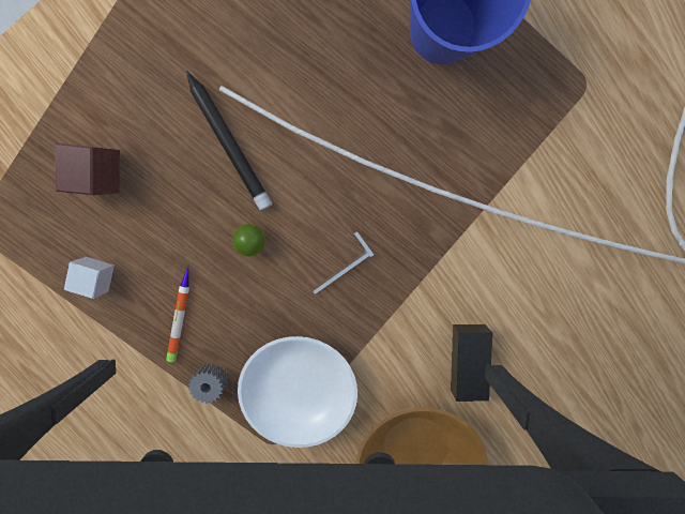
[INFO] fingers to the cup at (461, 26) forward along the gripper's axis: 253 millimeters
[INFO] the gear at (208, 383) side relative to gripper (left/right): left
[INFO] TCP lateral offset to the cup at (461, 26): 110 millimeters to the right
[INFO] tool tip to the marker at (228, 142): 276 millimeters
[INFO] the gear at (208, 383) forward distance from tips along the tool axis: 247 millimeters
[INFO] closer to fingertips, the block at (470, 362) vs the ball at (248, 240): the ball
